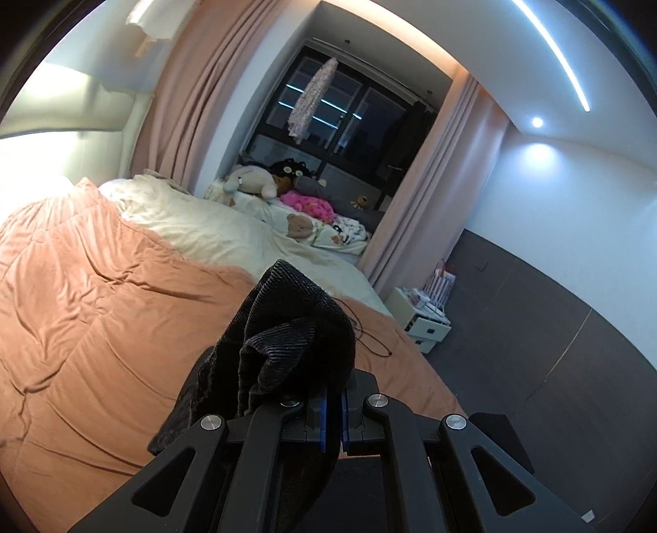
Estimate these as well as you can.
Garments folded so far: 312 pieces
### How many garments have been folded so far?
312 pieces

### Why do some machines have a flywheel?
A flywheel stores rotational energy and helps keep the machine's speed steady.

### Depth check: is the spot at pixel (288,336) in front of the point at (161,99) from the camera's point of view? Reply YES or NO.
YES

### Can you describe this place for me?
This is a bedroom seen through a wide, tilted view, with a large bed under an orange cover and a window nook full of soft toys behind it. Pink curtains frame the nook, and a small white nightstand stands near a dark panelled surface. In the foreground, a black gripper is holding a dark piece of fabric.

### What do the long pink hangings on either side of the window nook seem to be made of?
They seem to be made of fabric.

### Please tell me the depth of the point at (487,331) as seen from the camera. [feet] No need to be exact. Number only.
5

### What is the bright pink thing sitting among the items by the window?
It looks like a pink plush toy or cushion.

### Tell me the distance from the viewpoint to the point at (275,202). [feet] No need to be exact. Number only.
5

### The point at (511,298): more than 8 feet from the lens or not? Reply YES or NO.
NO

